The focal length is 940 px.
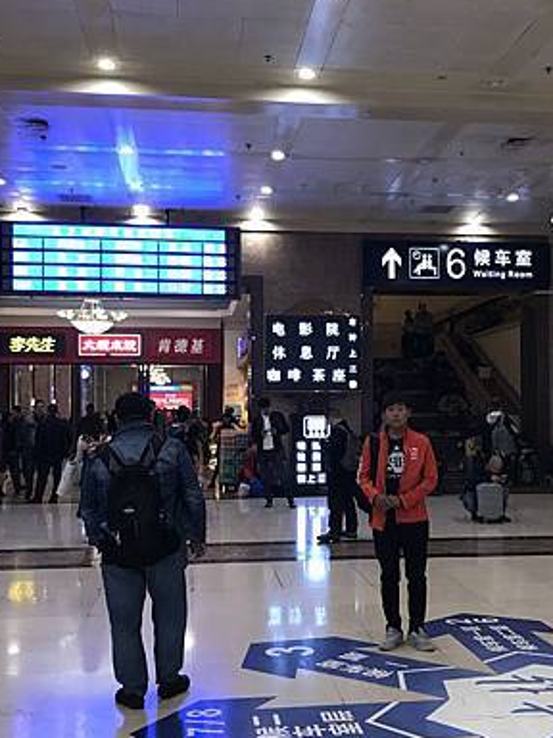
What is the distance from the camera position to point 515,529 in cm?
994

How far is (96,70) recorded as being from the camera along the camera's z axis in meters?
8.40

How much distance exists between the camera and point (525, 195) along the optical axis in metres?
13.1

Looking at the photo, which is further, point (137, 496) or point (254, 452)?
point (254, 452)

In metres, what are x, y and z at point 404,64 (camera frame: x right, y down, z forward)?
(1.14, -2.70, 8.33)

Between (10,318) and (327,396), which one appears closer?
(327,396)

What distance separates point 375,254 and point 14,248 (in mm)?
5303

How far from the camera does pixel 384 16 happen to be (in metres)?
7.33

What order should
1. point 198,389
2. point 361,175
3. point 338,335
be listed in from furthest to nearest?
point 198,389 > point 338,335 > point 361,175

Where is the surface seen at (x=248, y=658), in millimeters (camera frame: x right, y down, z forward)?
(-144, 1498, 4828)

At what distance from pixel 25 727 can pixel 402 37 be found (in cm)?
607

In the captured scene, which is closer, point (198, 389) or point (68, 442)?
point (68, 442)

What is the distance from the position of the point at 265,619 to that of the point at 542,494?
9.50 meters

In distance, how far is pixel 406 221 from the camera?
14620mm

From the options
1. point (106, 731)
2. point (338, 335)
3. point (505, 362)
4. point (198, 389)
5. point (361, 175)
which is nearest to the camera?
point (106, 731)

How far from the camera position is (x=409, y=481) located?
4846 mm

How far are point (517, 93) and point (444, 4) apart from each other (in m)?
1.91

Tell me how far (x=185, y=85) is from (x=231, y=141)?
2.21 meters

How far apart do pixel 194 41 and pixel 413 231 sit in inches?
293

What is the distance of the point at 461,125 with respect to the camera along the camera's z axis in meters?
10.1

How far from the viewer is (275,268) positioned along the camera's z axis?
14.5 meters

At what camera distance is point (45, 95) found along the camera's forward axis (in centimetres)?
849

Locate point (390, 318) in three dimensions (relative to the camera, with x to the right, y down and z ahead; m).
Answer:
(2.85, -1.27, 23.25)
